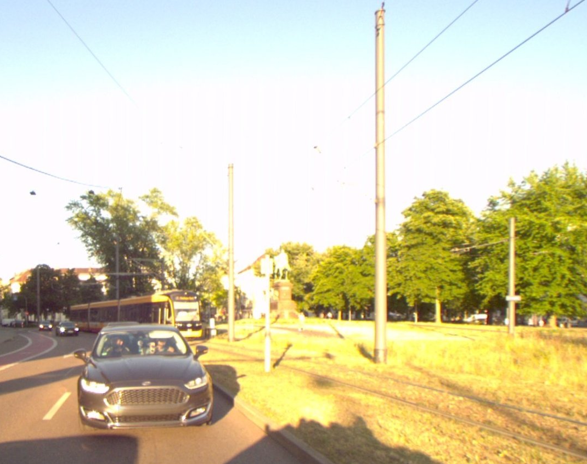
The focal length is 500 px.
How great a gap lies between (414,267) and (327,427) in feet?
199

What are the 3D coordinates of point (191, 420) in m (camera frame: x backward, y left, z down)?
(-5.99, 1.25, 2.34)

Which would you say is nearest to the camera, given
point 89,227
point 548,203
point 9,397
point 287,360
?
point 9,397

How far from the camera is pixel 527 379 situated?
45.2ft

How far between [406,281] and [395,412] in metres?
60.1

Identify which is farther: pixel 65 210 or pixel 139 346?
pixel 65 210

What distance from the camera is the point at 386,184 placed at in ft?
58.8

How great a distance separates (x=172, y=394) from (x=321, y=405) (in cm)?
381

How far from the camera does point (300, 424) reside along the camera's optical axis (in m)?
7.33

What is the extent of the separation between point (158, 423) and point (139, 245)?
6546 cm

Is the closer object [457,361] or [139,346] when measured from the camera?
[139,346]

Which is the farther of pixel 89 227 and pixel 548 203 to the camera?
pixel 89 227

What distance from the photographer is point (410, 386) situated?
1301 centimetres

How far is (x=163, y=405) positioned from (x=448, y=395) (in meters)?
7.70

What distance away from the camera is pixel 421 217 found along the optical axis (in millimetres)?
67119

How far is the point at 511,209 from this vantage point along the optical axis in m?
59.0

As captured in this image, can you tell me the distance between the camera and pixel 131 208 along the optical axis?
6662 cm

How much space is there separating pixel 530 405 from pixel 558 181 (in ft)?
165

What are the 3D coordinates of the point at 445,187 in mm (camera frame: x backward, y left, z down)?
(-68381, -15989, -4540)

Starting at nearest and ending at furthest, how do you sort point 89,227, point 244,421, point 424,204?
1. point 244,421
2. point 89,227
3. point 424,204

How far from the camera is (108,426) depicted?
544 cm

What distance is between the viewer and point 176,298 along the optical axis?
32.9 metres

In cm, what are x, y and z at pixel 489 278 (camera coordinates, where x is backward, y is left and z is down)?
(-5873, -1821, 523)
